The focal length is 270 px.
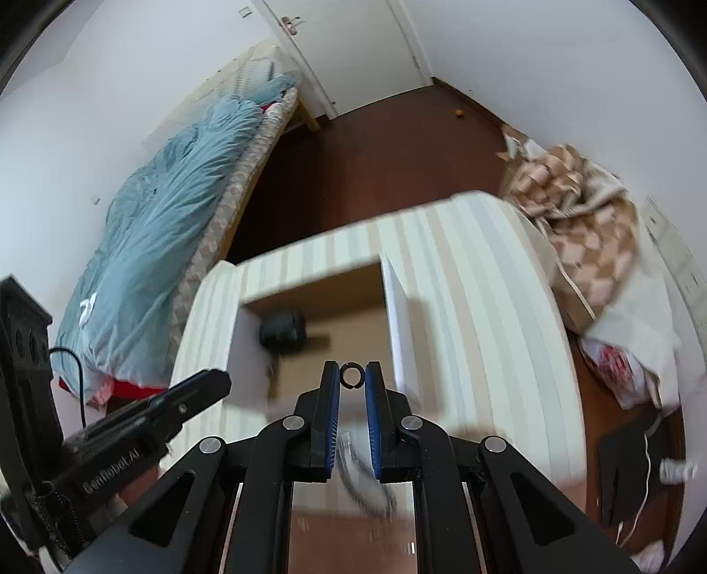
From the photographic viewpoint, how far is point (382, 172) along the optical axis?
1.215m

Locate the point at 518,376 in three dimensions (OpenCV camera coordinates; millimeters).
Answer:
(146, 67, 201)

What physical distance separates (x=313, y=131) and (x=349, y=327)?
2201 millimetres

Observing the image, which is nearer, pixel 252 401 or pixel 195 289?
pixel 252 401

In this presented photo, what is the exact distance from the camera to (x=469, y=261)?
0.279 meters

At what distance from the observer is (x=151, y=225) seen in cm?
52.7

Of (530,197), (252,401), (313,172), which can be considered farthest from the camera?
(313,172)

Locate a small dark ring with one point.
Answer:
(352, 375)

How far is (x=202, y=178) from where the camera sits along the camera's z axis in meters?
0.651

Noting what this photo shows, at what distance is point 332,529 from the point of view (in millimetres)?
191

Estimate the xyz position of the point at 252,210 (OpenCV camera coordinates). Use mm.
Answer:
(-619, -561, 1567)

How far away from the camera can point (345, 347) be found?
290mm

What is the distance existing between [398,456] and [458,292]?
0.753 feet

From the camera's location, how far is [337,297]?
28.7 cm

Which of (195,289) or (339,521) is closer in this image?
(339,521)

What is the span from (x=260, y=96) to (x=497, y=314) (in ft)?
5.908

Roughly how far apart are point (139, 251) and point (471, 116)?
168.7 cm

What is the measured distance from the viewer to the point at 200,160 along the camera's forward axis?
698mm
